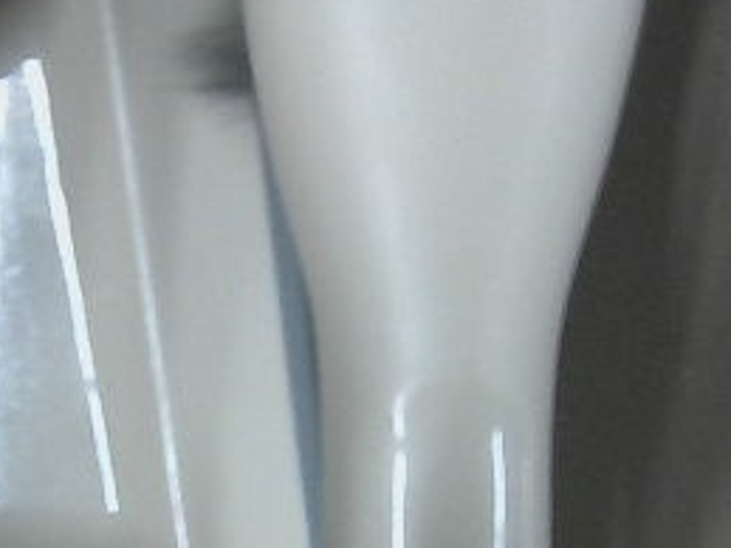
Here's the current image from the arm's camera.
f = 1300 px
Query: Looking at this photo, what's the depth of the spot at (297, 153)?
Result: 13.3 cm
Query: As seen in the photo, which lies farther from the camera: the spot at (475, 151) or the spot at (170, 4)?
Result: The spot at (170, 4)
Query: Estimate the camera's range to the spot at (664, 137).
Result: 18.2 cm
